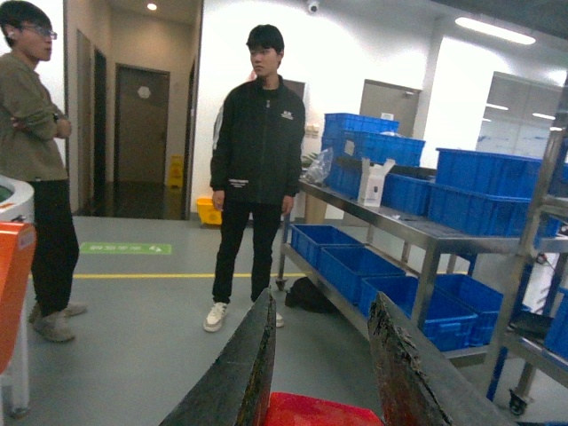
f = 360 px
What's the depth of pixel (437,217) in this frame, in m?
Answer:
It's roughly 1.623 m from the lens.
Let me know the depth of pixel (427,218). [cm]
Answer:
Maybe 168.3 cm.
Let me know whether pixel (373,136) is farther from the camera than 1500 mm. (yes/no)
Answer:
Yes
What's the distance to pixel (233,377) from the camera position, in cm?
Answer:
About 6.8 cm.
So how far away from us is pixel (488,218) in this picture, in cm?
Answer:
It's roughly 138.3 cm from the lens.
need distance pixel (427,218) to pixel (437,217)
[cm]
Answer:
Looks like 6.4 cm.
